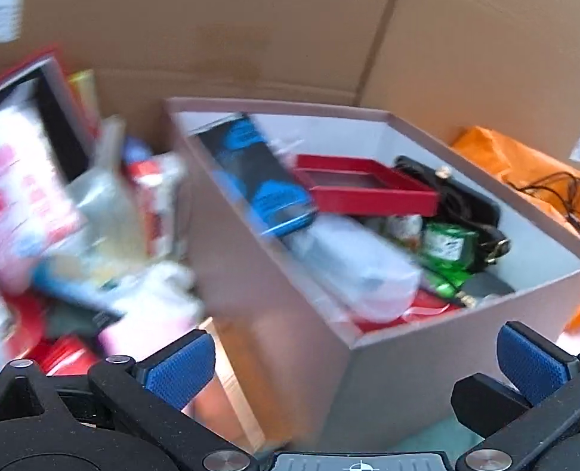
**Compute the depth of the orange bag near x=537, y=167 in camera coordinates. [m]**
The camera is 0.630 m from the orange bag near x=537, y=167.

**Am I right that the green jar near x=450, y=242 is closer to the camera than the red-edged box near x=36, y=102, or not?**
No

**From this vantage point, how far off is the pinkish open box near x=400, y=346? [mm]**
Maybe 181 mm.

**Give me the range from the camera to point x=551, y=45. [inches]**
Depth: 22.2 in.

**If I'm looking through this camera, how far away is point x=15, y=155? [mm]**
The depth is 238 mm.

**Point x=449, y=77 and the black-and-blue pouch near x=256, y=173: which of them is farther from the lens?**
Point x=449, y=77 is further away.

